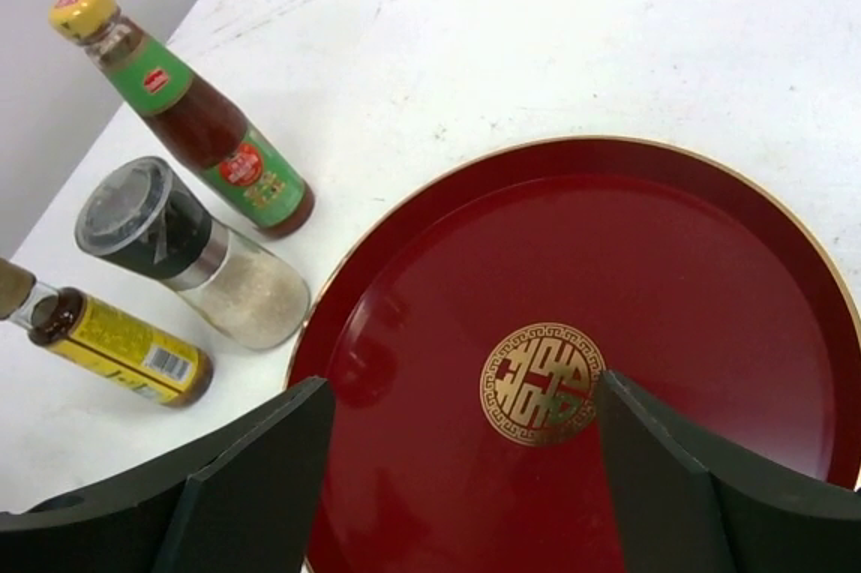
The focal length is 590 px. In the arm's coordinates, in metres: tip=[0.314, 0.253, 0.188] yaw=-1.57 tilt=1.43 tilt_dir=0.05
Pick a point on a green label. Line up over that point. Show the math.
Green label: at (255, 177)
Going straight down, the gripper lands at: (590, 520)
Error right in the image ~ -0.194 m
Error up in the image ~ 0.227 m
Image right, in the arm's axes = (cos(yaw), sin(yaw)) = (cos(-1.57), sin(-1.57)) = (0.001, -1.000)
Image up, in the arm's axes = (-sin(yaw), cos(yaw)) = (1.000, 0.001)
Move = error right * image right + error up * image up = -0.194 * (0.001, -1.000) + 0.227 * (1.000, 0.001) = (0.227, 0.194) m
Goal = tip + move = (0.314, 0.253) + (0.227, 0.194) = (0.541, 0.447) m
Length of the move = sqrt(0.227**2 + 0.194**2) = 0.299 m
Lined up before moving (within 0.02 m)? 0.299 >= 0.02, so no
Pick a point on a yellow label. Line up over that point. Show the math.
Yellow label: at (117, 347)
Going straight down, the gripper lands at: (590, 520)
Error right in the image ~ -0.256 m
Error up in the image ~ 0.103 m
Image right, in the arm's axes = (cos(yaw), sin(yaw)) = (cos(-1.57), sin(-1.57)) = (0.001, -1.000)
Image up, in the arm's axes = (-sin(yaw), cos(yaw)) = (1.000, 0.001)
Move = error right * image right + error up * image up = -0.256 * (0.001, -1.000) + 0.103 * (1.000, 0.001) = (0.103, 0.256) m
Goal = tip + move = (0.314, 0.253) + (0.103, 0.256) = (0.417, 0.509) m
Length of the move = sqrt(0.103**2 + 0.256**2) = 0.276 m
Lined up before moving (within 0.02 m)? 0.276 >= 0.02, so no
